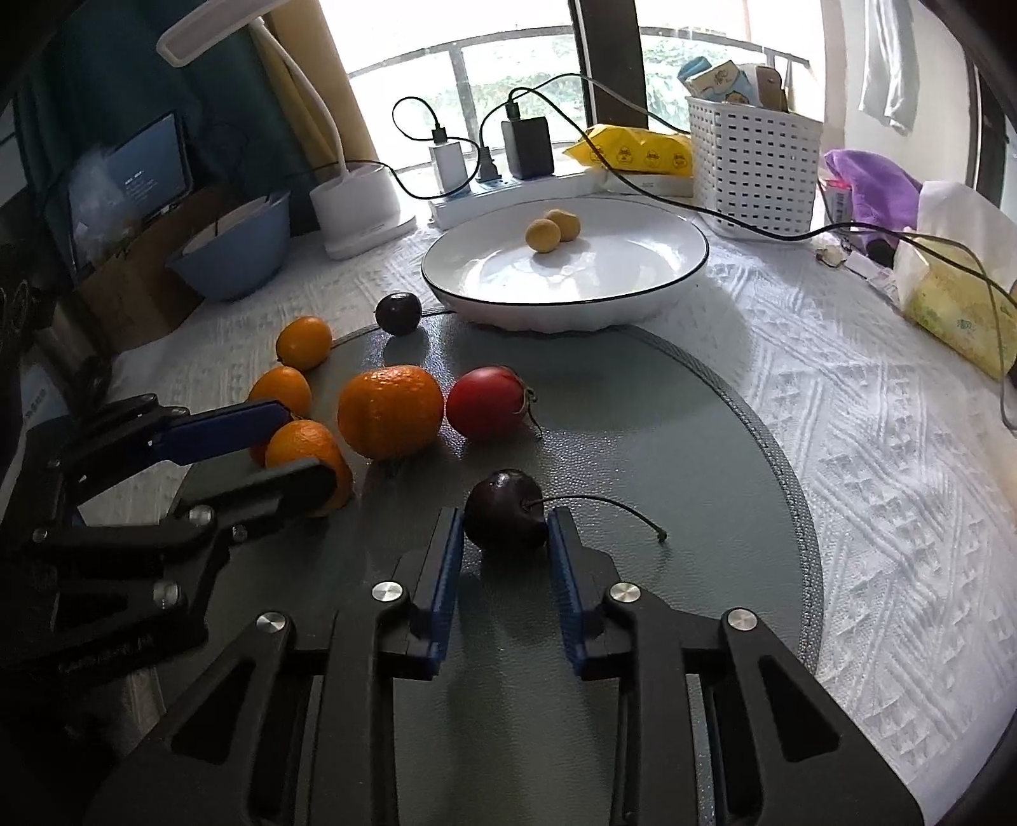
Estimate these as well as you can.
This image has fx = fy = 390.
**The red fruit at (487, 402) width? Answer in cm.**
3.0

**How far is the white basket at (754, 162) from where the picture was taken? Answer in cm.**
20.0

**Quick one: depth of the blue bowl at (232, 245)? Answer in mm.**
289

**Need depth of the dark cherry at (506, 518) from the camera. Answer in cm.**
11.4

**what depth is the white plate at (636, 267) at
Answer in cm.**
22.5

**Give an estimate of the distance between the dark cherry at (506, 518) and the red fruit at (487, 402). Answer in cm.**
4.8

